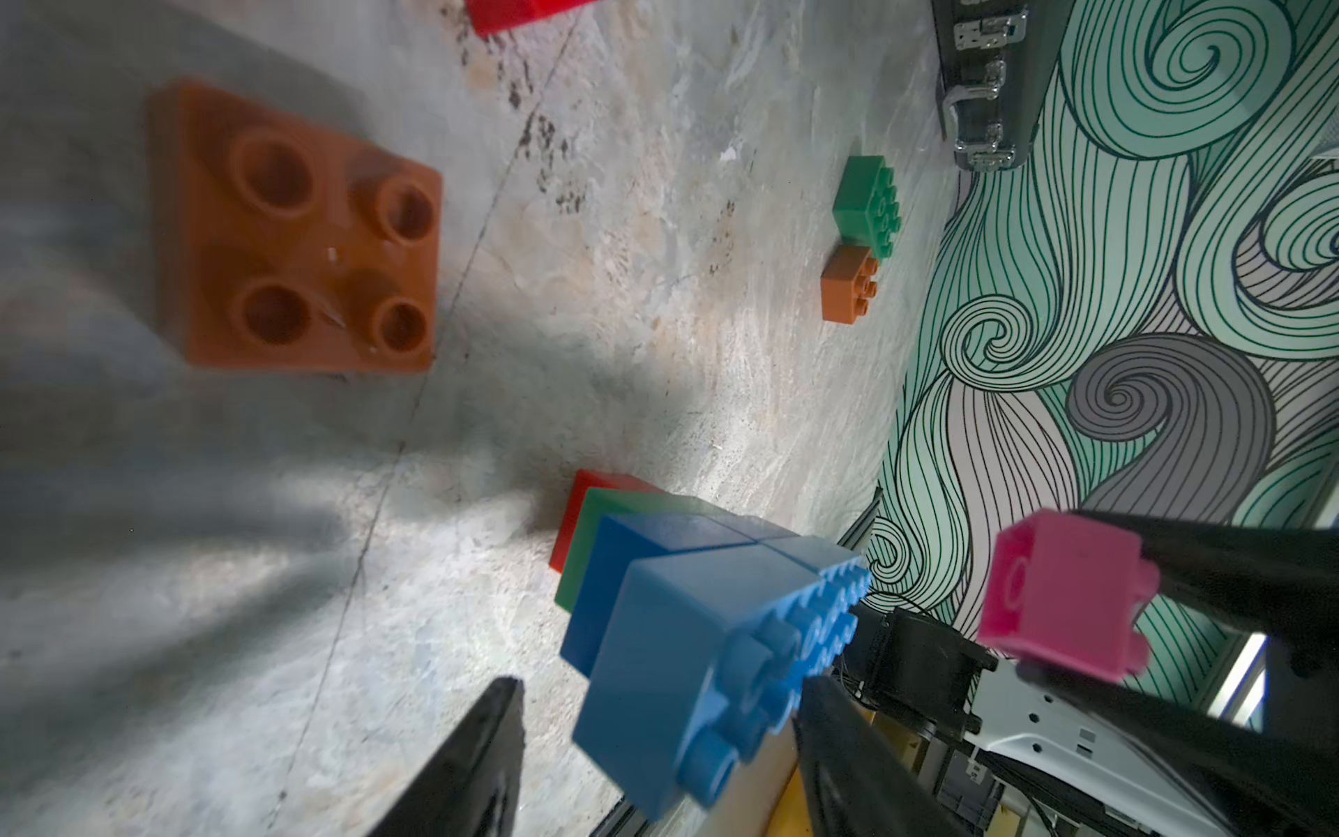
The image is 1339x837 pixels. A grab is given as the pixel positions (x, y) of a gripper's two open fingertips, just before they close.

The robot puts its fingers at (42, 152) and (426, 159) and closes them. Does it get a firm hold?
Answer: Yes

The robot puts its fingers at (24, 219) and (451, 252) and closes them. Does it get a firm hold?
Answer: Yes

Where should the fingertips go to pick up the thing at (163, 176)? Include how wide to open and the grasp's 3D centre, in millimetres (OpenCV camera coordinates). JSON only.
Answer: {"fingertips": [[10, 196], [455, 281]], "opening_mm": 55, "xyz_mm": [-60, -27, 77]}

